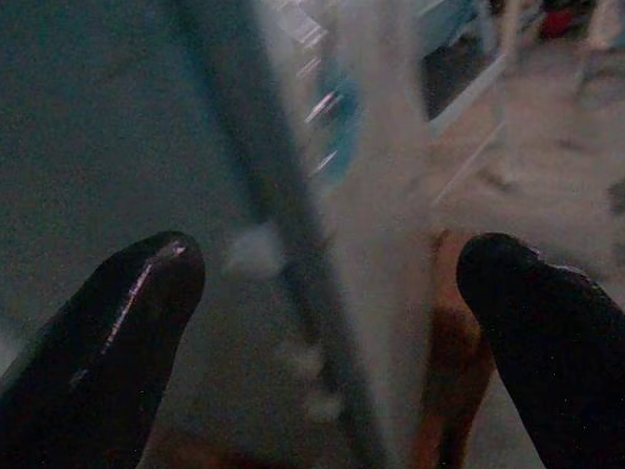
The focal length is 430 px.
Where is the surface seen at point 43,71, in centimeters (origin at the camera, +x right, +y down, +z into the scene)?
(-13.1, -7.9, 20.6)

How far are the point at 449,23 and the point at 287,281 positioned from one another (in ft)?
2.977

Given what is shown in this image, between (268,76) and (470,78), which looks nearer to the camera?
(268,76)

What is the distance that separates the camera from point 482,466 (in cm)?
72.5

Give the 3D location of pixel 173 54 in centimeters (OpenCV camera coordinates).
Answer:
(-5.9, -7.7, 18.2)

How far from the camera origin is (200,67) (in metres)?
0.186

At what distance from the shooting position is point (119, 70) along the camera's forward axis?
191 millimetres

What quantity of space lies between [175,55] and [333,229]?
133 millimetres

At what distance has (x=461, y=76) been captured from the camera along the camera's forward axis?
92.5 centimetres

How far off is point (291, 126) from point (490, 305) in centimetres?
14.2

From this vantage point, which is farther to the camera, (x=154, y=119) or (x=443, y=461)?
(x=443, y=461)

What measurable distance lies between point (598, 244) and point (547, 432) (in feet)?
3.640

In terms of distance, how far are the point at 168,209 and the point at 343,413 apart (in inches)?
10.20

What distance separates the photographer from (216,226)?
250 mm

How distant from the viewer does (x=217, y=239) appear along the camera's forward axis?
25.7cm

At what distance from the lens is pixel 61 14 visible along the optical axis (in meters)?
0.179

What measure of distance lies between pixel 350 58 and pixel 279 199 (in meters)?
0.123

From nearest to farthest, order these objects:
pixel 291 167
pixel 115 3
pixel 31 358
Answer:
pixel 31 358
pixel 115 3
pixel 291 167

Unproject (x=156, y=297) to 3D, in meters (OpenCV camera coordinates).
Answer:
(-0.028, 0.011, 0.077)

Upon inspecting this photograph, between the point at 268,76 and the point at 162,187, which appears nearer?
the point at 268,76

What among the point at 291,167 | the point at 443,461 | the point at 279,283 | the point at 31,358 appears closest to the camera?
the point at 31,358

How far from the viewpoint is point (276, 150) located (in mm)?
212

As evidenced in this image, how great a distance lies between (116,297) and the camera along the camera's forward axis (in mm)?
68
